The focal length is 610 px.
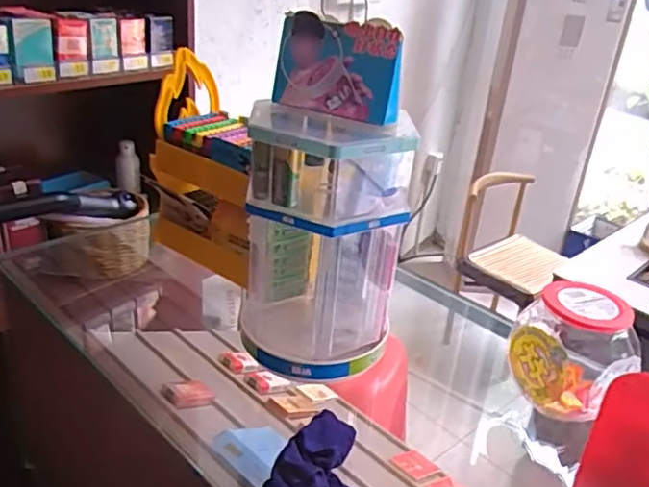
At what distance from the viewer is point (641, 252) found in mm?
1908

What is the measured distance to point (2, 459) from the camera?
1.191 m

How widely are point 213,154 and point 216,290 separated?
0.767 m

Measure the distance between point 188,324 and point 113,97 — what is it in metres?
0.589

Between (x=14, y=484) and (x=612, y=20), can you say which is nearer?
(x=14, y=484)

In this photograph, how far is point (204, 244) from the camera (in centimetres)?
105.7

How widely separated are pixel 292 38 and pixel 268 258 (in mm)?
319

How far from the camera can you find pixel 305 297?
955 millimetres

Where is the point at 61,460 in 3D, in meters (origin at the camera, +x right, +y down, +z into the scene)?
(-0.532, 0.438, 1.236)

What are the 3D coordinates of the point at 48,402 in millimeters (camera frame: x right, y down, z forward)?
(-552, 319, 1224)

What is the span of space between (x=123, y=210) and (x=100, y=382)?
37.9 cm

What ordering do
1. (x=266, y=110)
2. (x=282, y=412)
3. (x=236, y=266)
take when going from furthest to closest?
(x=282, y=412) > (x=236, y=266) > (x=266, y=110)

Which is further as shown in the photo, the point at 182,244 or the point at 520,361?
the point at 182,244

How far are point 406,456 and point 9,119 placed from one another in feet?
3.674

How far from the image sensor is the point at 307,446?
65.5 centimetres

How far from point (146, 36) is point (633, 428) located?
1133 millimetres

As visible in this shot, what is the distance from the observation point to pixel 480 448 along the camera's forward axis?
2112 mm

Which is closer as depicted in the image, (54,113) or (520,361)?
(520,361)

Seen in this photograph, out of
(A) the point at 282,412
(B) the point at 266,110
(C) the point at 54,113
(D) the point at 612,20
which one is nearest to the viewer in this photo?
(B) the point at 266,110

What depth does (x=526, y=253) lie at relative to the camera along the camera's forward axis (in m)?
2.542

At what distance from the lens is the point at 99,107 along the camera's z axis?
1.361 meters

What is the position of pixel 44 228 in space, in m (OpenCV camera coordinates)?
(-0.601, -0.034, 1.308)

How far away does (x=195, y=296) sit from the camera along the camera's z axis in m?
1.584
